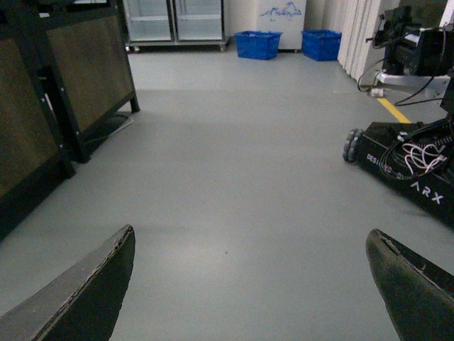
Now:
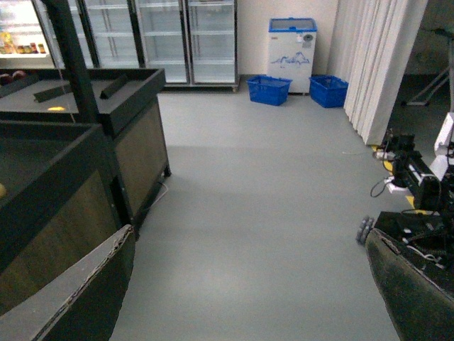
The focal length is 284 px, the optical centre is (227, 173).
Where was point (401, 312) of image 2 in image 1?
on the gripper
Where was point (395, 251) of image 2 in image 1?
on the gripper
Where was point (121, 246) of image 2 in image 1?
on the gripper
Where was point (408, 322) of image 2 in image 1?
on the gripper
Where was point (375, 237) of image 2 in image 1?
on the gripper
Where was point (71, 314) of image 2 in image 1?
on the gripper
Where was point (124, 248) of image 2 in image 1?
on the gripper
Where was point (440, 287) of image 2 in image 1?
on the gripper
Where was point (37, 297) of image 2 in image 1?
on the gripper
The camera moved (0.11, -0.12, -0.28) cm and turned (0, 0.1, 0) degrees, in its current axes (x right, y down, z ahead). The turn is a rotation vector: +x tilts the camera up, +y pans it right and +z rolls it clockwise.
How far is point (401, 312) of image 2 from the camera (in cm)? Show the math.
In image 1: it moves with the camera, so can't triangulate
Depth by eye ≈ 8.2 cm
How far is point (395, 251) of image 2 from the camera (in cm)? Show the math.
In image 1: it moves with the camera, so can't triangulate
Depth by eye ≈ 8.4 cm
